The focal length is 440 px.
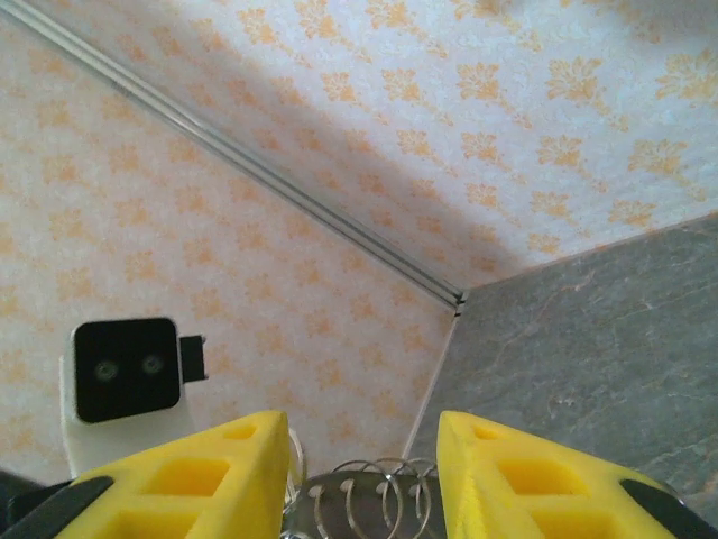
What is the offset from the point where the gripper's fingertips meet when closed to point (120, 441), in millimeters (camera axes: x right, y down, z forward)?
(-100, 37, 84)

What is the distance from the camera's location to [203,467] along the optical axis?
7.1 cm

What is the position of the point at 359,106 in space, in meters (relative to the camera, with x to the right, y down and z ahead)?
(-0.005, -0.211, 0.578)

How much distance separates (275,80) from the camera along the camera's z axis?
1.980ft

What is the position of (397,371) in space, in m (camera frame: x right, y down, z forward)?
(0.066, 0.204, 0.850)

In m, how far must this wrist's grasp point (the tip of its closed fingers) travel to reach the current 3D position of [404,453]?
0.705

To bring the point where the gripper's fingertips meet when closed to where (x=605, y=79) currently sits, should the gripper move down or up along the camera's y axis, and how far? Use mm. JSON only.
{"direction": "up", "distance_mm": 210}

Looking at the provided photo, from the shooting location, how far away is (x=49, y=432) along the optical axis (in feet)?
2.013

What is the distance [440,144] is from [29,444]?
69.5cm

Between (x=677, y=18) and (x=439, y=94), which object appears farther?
(x=439, y=94)

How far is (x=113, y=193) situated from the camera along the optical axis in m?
0.708

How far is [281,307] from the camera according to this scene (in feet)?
2.568

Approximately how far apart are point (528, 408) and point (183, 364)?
0.467 metres

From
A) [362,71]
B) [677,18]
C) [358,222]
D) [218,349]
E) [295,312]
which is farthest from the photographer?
[358,222]

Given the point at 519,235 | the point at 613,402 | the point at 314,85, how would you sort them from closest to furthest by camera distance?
the point at 613,402, the point at 314,85, the point at 519,235

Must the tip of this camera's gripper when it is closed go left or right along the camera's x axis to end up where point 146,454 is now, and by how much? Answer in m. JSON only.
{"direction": "left", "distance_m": 0.036}

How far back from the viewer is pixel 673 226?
507mm

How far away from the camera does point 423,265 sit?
2.871 ft

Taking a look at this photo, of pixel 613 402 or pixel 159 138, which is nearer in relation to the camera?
pixel 613 402

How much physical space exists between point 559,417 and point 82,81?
87.1 cm

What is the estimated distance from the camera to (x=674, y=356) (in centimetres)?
41.9

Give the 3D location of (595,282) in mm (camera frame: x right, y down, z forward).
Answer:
(301, 22, 567)

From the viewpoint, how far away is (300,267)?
2.657 feet

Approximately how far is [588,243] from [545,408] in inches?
9.38

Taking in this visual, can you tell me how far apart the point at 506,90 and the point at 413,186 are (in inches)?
9.25

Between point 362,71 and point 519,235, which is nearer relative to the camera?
point 362,71

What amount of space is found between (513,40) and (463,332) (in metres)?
0.493
